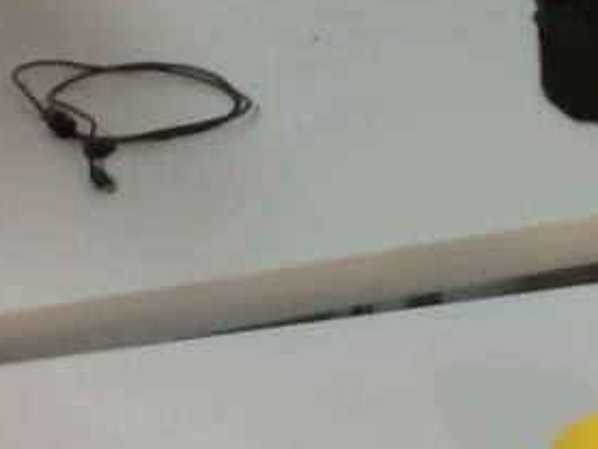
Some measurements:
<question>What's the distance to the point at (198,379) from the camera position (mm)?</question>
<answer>around 620 mm</answer>
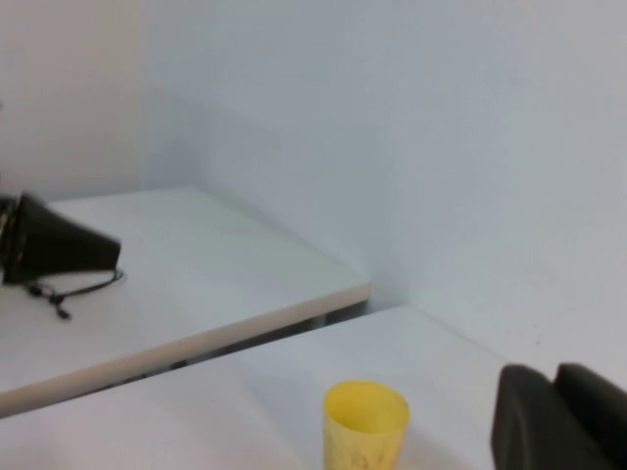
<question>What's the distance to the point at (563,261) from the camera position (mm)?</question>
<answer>around 709 mm</answer>
